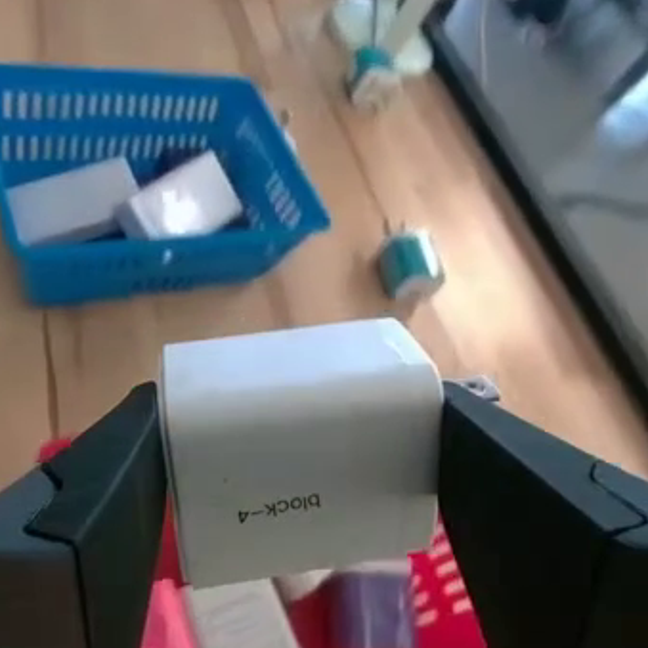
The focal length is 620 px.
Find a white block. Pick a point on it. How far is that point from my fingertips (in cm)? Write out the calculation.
Where the fingertips would meet: at (311, 417), depth ≈ 10.9 cm
White block: at (299, 438), depth ≈ 9.7 cm
Forward = object depth − fingertip depth = 9.7 − 10.9 = -1.2 cm
Right of the fingertips ≈ -0.3 cm
Down from the fingertips ≈ 0.1 cm
Distance = √(forward² + right² + down²) = √((-1.2)² + (-0.3)² + 0.1²) = 1.2 cm
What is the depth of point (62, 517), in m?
0.064
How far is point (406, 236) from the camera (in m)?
0.373
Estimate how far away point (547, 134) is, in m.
2.465
